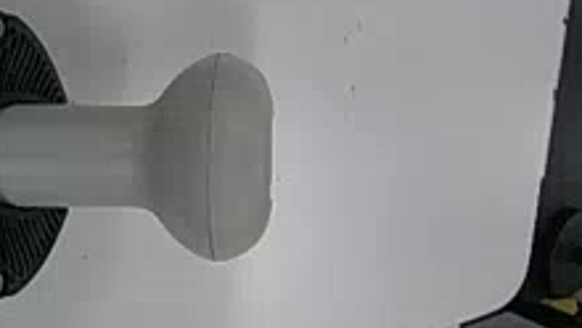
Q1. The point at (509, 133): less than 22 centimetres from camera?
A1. No

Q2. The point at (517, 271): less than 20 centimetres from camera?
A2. No

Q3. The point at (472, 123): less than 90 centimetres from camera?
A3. Yes

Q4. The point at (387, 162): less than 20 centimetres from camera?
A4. No

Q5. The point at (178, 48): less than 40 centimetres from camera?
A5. Yes

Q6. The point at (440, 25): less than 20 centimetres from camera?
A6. No

